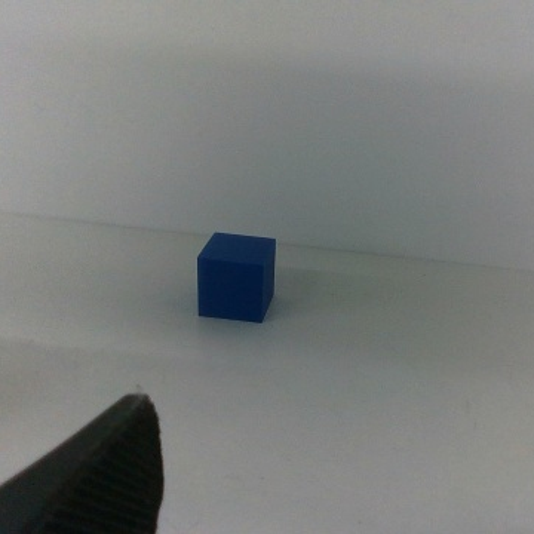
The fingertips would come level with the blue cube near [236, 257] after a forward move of 37 cm.
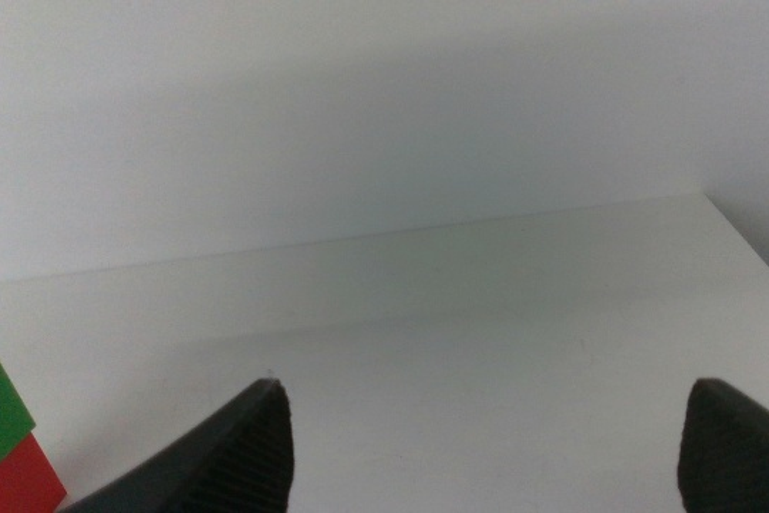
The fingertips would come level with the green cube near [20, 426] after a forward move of 19 cm.
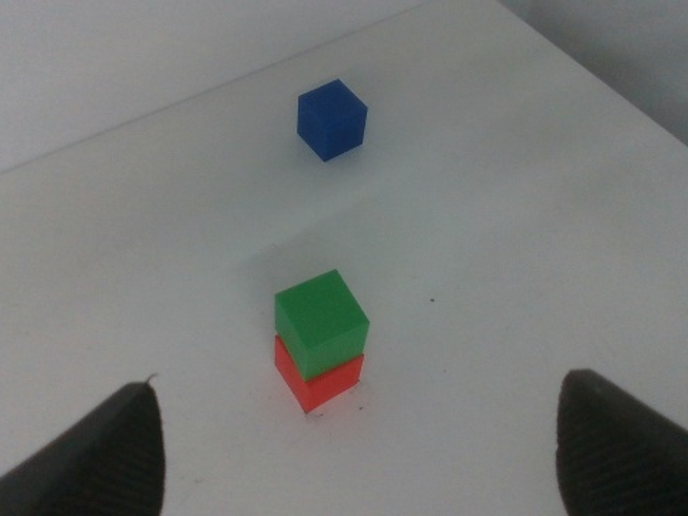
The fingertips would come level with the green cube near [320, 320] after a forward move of 29 cm.
